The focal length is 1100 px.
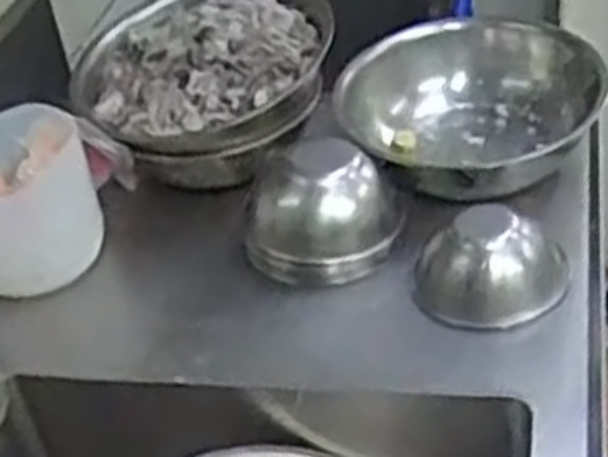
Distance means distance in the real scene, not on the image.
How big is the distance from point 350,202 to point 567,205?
27.7 cm

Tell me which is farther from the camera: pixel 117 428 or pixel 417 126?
pixel 417 126

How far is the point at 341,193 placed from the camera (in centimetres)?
112.3

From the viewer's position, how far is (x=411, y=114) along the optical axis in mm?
1293

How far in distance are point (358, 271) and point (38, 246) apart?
32.2 centimetres

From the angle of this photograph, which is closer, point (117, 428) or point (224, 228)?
point (117, 428)

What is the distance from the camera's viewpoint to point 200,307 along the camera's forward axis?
3.707ft

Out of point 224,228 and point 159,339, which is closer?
point 159,339

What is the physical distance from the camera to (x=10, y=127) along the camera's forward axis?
117.9cm

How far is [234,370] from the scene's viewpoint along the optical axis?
40.89 inches

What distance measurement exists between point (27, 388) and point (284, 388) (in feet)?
0.828

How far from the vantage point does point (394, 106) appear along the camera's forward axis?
1.271 m

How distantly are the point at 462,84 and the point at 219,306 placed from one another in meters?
0.413

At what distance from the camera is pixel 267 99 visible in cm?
117.6

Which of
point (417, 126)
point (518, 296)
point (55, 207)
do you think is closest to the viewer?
point (518, 296)

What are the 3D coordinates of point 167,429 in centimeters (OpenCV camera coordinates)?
(-13.0, 19.2, 107.2)

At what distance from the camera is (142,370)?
106.7 cm

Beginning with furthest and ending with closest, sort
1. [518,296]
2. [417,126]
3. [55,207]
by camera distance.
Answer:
[417,126]
[55,207]
[518,296]

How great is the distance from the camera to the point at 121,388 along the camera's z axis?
1058mm

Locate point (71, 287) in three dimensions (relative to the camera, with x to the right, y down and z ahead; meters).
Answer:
(-0.234, 0.060, 1.137)

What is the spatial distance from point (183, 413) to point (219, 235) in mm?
230

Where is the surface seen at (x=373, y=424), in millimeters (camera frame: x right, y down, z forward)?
(64, 180, 1016)

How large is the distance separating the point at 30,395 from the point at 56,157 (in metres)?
0.252
